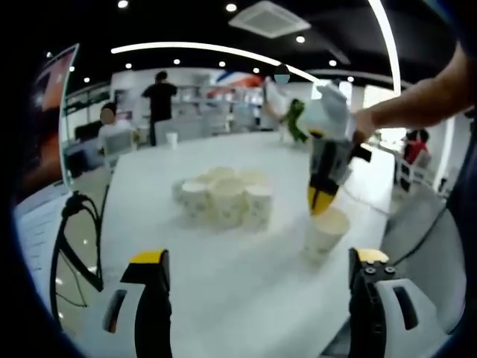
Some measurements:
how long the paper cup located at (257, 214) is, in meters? 0.091 meters
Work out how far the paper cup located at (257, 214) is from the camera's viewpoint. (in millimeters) 300 millimeters
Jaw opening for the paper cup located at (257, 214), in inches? 1.9 inches
